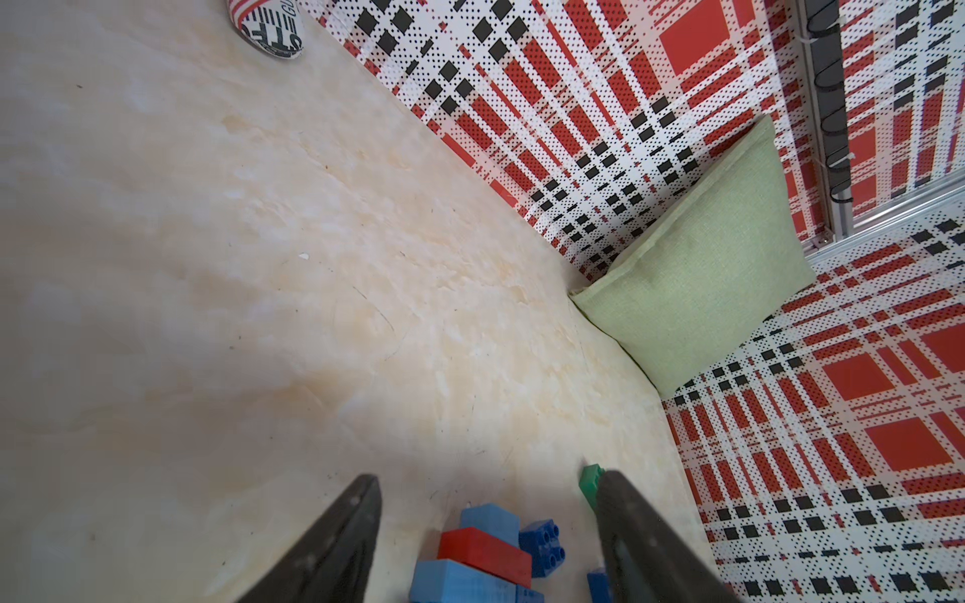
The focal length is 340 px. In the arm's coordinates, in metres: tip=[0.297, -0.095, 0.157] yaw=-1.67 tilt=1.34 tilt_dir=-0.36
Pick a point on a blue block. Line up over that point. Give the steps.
Blue block: at (447, 581)
Spot straight below the gripper: (271, 556)
Gap right in the image ≈ 0.090 m
Gap up in the image ≈ -0.005 m
Image right, in the arm's axes = (cos(yaw), sin(yaw)) = (cos(-1.67), sin(-1.67)) = (-0.099, -0.995)
Image up, in the arm's axes = (-sin(yaw), cos(yaw)) = (0.995, -0.099)
Move = gap right × image right + gap up × image up = 0.090 × (-0.099, -0.995) + (-0.005) × (0.995, -0.099) = (-0.014, -0.089) m
Goal = tip + move = (0.297, -0.095) + (-0.014, -0.089) = (0.283, -0.184) m
Length of the move = √((-0.014)² + (-0.089)²) = 0.090 m
Lined up to begin with (within 0.02 m)? 0.090 ≥ 0.02, so no
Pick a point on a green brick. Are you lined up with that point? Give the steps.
Green brick: at (588, 474)
Spot straight below the gripper: (271, 556)
Gap right in the image ≈ 0.317 m
Gap up in the image ≈ 0.105 m
Image right, in the arm's axes = (cos(yaw), sin(yaw)) = (cos(-1.67), sin(-1.67)) = (-0.099, -0.995)
Image up, in the arm's axes = (-sin(yaw), cos(yaw)) = (0.995, -0.099)
Move = gap right × image right + gap up × image up = 0.317 × (-0.099, -0.995) + 0.105 × (0.995, -0.099) = (0.073, -0.326) m
Goal = tip + move = (0.297, -0.095) + (0.073, -0.326) = (0.370, -0.421) m
Length of the move = √(0.073² + (-0.326)²) = 0.334 m
Lined up (within 0.02 m)? 0.334 ≥ 0.02, so no
